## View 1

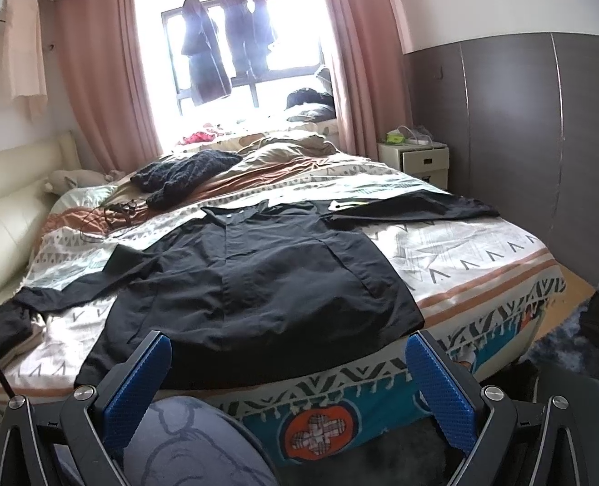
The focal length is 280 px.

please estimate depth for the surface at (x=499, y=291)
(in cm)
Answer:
About 42.3 cm.
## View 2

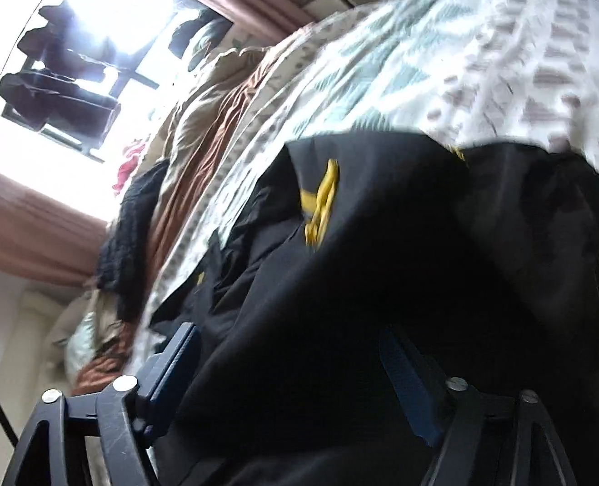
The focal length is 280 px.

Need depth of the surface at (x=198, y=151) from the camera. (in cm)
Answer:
About 73.9 cm.
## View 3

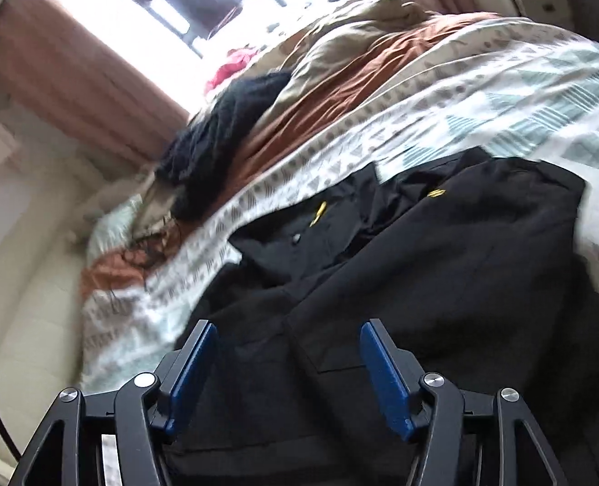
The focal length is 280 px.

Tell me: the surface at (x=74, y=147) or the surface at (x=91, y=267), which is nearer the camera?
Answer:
The surface at (x=91, y=267).
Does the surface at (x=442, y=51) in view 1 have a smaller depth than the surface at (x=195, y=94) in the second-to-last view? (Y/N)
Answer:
N.
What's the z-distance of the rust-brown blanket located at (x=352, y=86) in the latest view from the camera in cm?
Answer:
About 57.5 cm.
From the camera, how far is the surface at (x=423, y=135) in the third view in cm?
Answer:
About 34.8 cm.
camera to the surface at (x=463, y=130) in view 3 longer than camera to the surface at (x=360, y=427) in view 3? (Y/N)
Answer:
Y.
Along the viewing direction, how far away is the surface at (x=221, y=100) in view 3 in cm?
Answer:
About 81.2 cm.
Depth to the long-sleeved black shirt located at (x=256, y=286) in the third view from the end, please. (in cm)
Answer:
About 49.2 cm.
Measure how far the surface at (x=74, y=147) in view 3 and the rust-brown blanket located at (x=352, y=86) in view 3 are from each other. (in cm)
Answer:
About 167.7 cm.
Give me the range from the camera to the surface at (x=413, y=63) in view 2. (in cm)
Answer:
About 25.9 cm.
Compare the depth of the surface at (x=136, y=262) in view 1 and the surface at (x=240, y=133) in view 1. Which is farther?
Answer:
The surface at (x=240, y=133) in view 1.
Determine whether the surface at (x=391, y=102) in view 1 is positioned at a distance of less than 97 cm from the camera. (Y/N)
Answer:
N.
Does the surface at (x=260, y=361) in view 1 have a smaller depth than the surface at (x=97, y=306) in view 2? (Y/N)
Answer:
Y.
